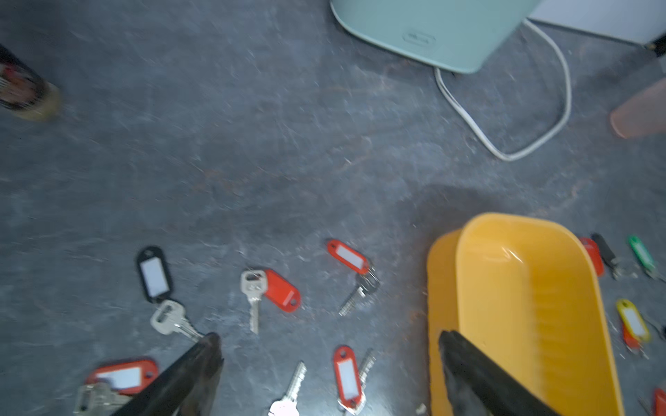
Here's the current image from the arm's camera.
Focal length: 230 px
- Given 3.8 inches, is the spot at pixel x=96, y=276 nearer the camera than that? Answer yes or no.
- no
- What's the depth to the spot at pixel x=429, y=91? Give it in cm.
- 32.3 centimeters
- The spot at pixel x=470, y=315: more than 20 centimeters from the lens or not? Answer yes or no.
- yes
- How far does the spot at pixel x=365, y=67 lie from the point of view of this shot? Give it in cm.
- 30.9 centimeters
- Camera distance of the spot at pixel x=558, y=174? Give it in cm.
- 34.2 centimeters
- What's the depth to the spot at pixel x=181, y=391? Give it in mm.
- 70 millimeters
